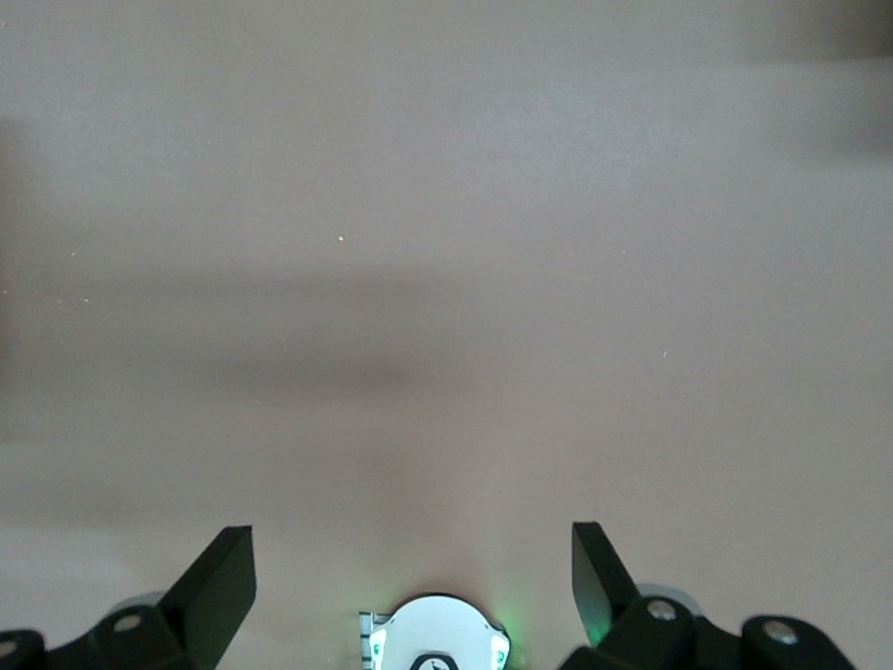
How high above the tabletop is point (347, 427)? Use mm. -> 0
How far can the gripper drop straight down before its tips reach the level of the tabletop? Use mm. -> 460
